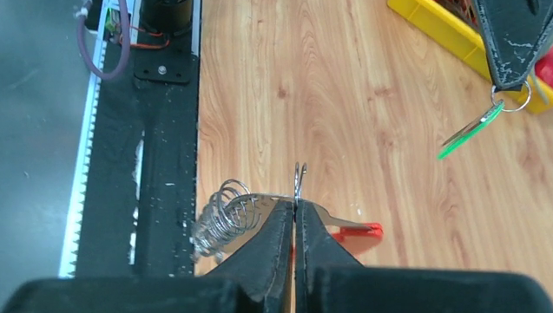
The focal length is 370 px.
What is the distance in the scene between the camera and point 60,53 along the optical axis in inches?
18.67

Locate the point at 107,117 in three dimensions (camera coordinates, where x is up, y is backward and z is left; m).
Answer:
(0.046, -0.453, 0.201)

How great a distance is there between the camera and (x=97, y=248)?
15.49 inches

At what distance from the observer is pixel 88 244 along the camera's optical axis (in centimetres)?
39.2

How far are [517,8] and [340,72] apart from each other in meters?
0.416

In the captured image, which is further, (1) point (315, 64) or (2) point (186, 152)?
(1) point (315, 64)

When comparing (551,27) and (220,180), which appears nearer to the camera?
(551,27)

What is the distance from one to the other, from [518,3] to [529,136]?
57.5 centimetres

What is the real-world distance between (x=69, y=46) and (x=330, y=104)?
353 millimetres

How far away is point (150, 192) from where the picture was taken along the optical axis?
1.414 ft

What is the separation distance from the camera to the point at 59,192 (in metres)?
0.407

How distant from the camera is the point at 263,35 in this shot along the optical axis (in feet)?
1.878

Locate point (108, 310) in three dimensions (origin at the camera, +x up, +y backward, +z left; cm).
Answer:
(-1.4, -3.3, 1.5)

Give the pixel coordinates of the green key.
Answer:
[470, 132]

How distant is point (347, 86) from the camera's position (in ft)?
1.884

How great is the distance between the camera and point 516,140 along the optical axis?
624 millimetres

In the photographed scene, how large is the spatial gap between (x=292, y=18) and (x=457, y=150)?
33.7 cm

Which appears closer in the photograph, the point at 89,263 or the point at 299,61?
the point at 89,263
